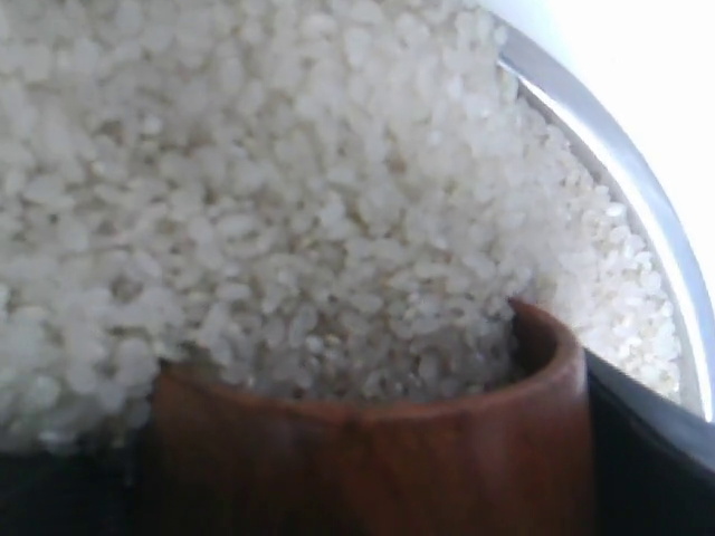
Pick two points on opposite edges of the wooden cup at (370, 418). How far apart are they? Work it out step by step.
Physical size ~ 6.3 cm
Edge pixels: (153, 418), (588, 418)
Apparent size = 588 - 153 = 435 px
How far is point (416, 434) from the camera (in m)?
0.065
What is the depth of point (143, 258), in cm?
7.9
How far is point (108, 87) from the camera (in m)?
0.079
